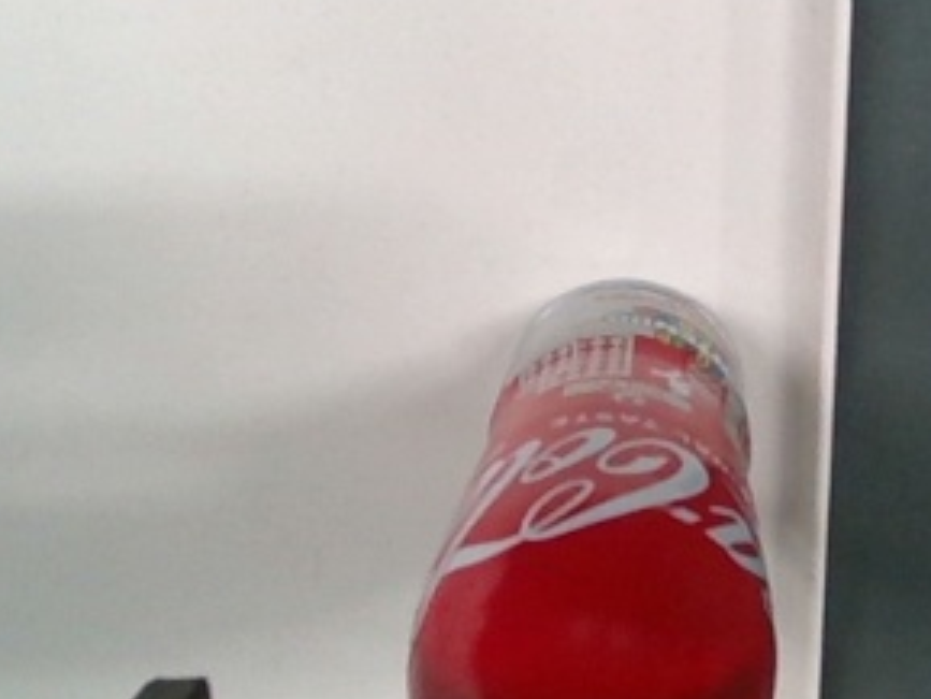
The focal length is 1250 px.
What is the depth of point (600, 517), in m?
0.165
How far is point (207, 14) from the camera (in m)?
0.261
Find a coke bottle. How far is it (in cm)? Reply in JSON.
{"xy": [604, 629], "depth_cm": 14.7}
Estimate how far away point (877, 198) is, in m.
0.272
